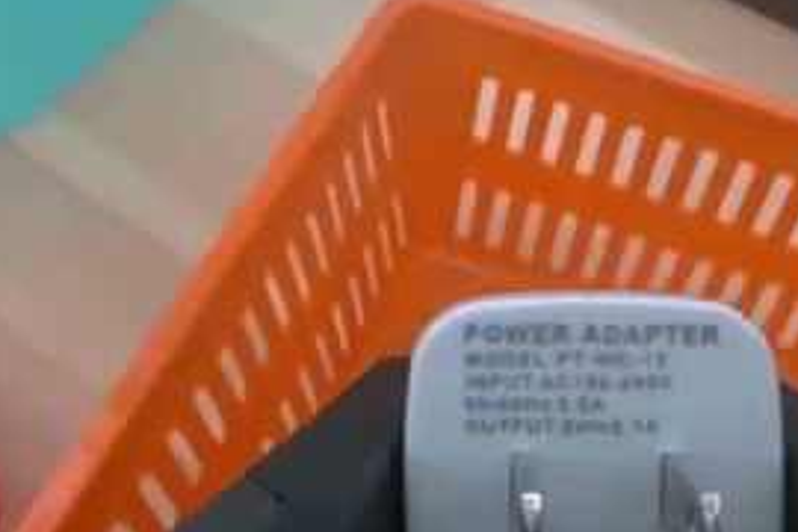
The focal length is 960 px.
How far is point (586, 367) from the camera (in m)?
0.082
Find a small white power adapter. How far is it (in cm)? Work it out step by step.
Location: (592, 483)
Edges: (403, 486), (781, 486)
Apparent span = 781 - 403 = 378 px
Real span: about 3.3 cm
Distance = focal length * real span / apparent span = 960 * 3.3 / 378 = 8.4 cm
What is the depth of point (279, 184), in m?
0.143
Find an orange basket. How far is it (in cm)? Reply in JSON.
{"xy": [743, 223], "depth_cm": 18.5}
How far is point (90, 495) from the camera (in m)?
0.112
